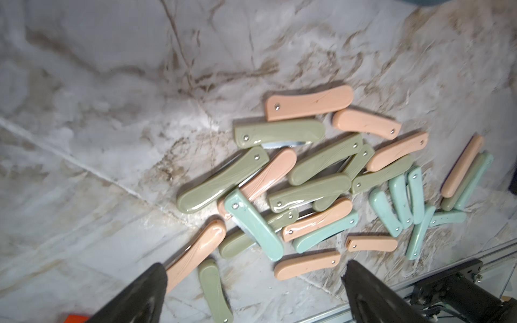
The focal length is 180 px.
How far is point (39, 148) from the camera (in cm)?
13.6
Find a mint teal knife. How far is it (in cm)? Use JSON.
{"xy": [246, 218], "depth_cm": 18.3}
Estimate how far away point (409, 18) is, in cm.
19.9
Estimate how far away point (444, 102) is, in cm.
24.9
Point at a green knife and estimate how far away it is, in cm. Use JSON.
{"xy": [304, 242], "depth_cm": 22.6}
